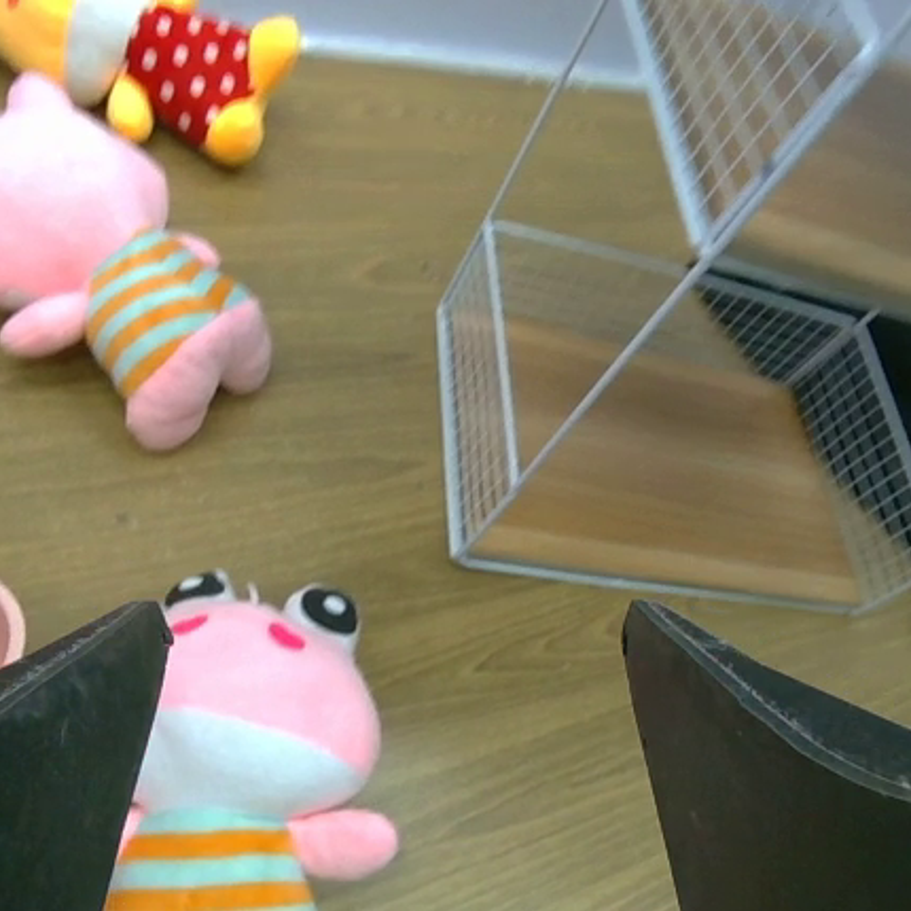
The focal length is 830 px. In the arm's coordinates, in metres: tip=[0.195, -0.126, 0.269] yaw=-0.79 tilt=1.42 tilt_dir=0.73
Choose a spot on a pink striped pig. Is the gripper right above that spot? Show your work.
Pink striped pig: pixel (240, 827)
Going straight down, the gripper lands at: (236, 821)
Gap right in the image ≈ 0.001 m
Gap up in the image ≈ -0.001 m
Image right, in the arm's axes = (cos(yaw), sin(yaw)) = (cos(-0.79), sin(-0.79)) = (0.704, -0.710)
Image up, in the arm's axes = (-sin(yaw), cos(yaw)) = (0.710, 0.704)
Move = gap right × image right + gap up × image up = 0.001 × (0.704, -0.710) + (-0.001) × (0.710, 0.704) = (0.000, -0.001) m
New position = tip + move = (0.195, -0.126) + (0.000, -0.001) = (0.195, -0.127) m
Distance to move = √(0.000² + (-0.001)²) = 0.001 m
Lined up (within 0.02 m)? 0.001 < 0.02, so yes
